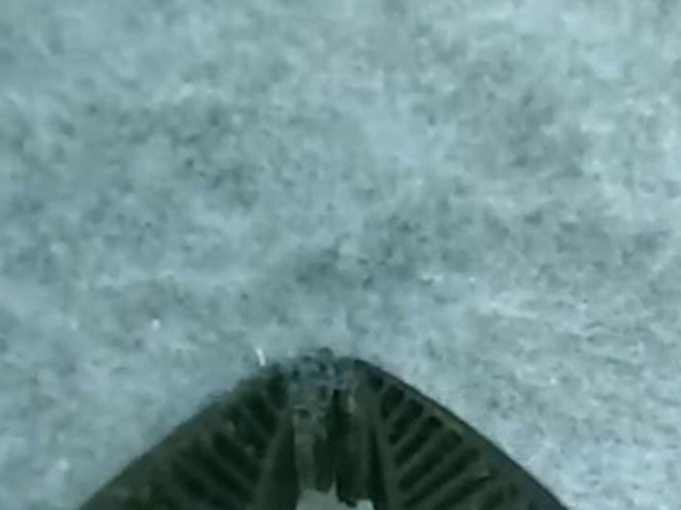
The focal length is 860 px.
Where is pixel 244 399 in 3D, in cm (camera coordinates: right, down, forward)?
(-1.2, 1.8, 11.2)

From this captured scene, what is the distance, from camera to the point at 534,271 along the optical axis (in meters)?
0.114

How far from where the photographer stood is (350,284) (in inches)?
4.53

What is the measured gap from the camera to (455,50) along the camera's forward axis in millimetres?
109

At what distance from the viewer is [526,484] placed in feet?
0.315

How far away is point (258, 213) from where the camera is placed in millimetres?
114

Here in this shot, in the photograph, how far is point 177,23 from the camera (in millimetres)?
109

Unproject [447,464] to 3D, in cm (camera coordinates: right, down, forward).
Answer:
(1.2, 2.4, 9.9)

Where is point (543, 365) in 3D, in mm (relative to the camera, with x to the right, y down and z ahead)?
(28, 15, 117)

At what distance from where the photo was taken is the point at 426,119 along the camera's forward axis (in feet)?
0.363

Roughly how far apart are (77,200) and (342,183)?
0.111 feet

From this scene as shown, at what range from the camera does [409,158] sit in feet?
0.366

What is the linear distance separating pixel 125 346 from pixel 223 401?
15mm

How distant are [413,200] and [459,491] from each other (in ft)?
0.123

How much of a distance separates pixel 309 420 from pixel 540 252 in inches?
1.46

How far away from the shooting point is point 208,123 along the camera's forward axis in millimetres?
112

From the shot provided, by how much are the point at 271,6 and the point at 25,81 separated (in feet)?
0.105
